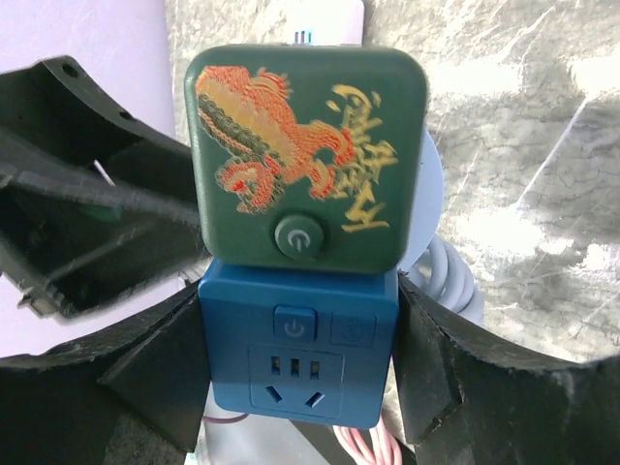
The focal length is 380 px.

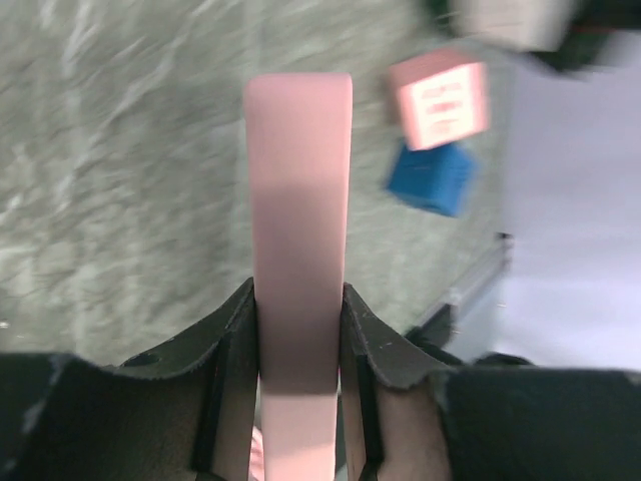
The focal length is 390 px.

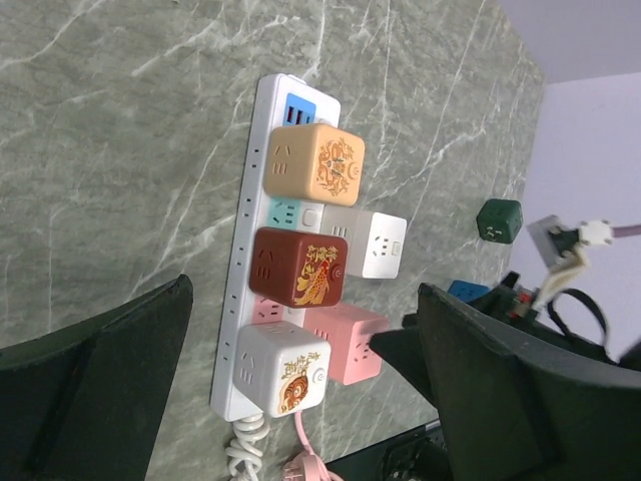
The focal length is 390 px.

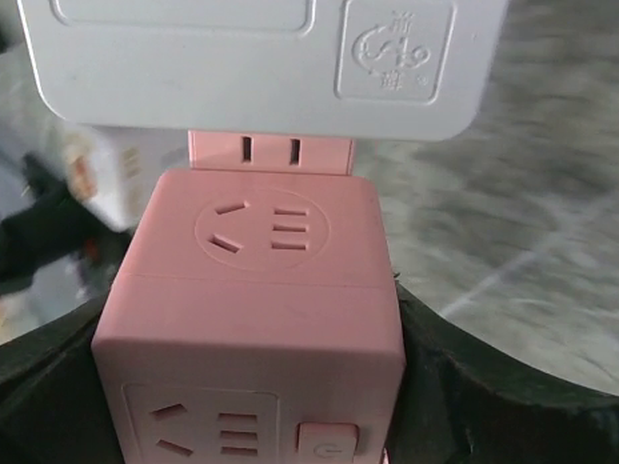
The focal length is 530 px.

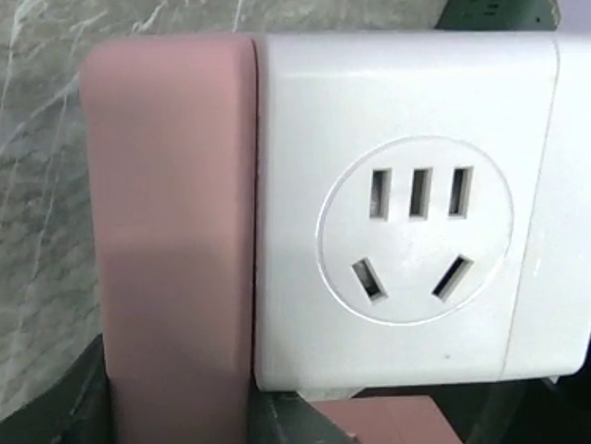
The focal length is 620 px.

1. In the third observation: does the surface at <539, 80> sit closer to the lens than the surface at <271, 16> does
no
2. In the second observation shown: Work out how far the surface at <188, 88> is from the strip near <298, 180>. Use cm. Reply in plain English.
The strip near <298, 180> lies at a distance from the surface at <188, 88> of about 17.1 cm.
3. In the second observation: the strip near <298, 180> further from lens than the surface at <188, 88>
no
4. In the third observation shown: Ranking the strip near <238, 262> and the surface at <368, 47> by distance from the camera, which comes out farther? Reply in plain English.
Of the strip near <238, 262> and the surface at <368, 47>, the camera is farther from the surface at <368, 47>.
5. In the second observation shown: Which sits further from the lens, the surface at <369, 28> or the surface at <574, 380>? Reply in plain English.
Of the pair the surface at <574, 380> and the surface at <369, 28>, the one farther out is the surface at <369, 28>.
